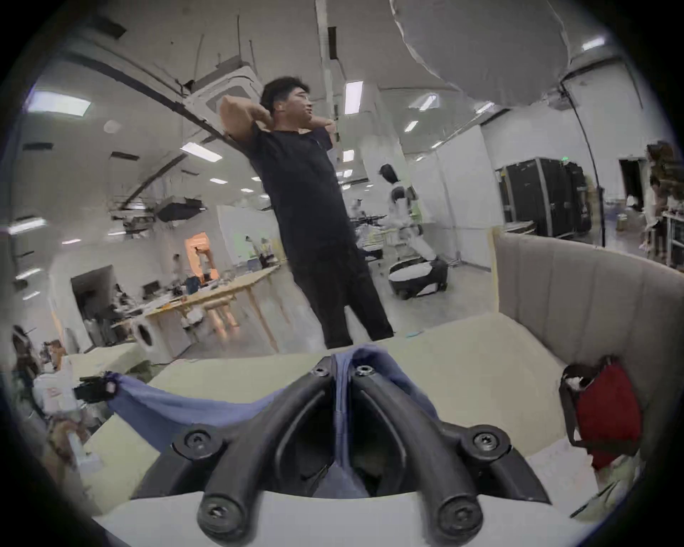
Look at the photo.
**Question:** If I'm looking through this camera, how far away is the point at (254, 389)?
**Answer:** Around 69.3 cm

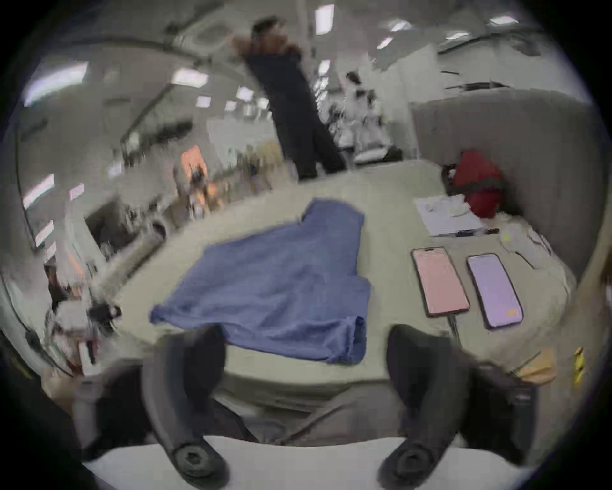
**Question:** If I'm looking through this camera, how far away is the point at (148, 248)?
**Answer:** Around 168.4 cm

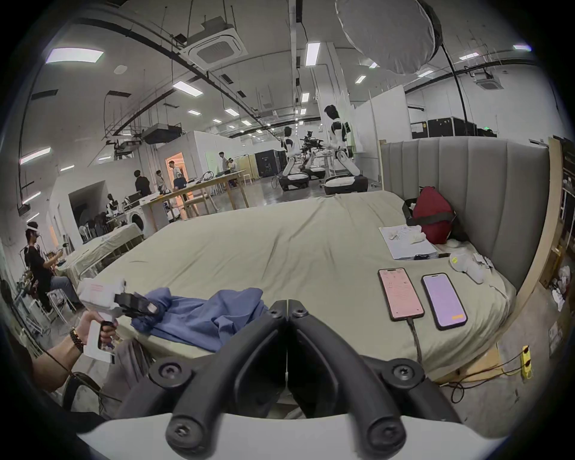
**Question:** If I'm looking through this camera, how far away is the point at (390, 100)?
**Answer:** Around 190.4 cm

